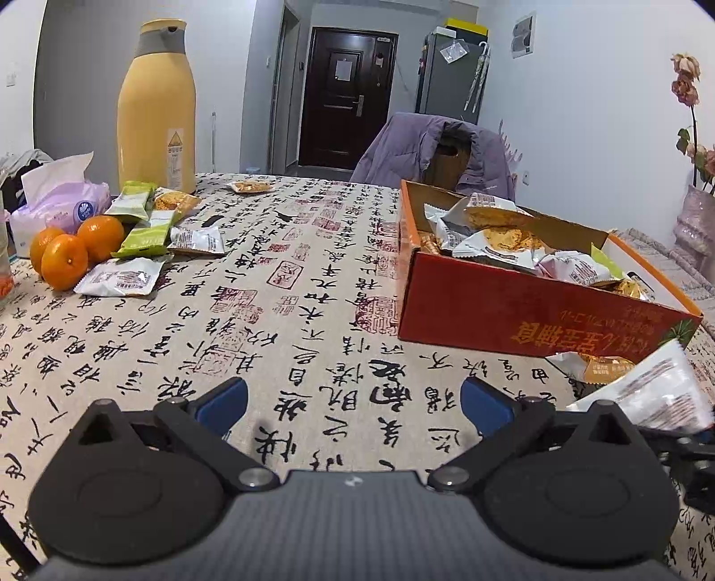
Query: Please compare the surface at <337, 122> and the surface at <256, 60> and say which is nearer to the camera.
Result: surface at <256, 60>
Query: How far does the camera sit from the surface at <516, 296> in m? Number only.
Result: 0.21
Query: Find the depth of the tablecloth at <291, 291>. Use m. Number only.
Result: 0.28
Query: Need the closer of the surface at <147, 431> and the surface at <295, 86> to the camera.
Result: surface at <147, 431>
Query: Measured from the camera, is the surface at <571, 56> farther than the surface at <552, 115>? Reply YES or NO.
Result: NO
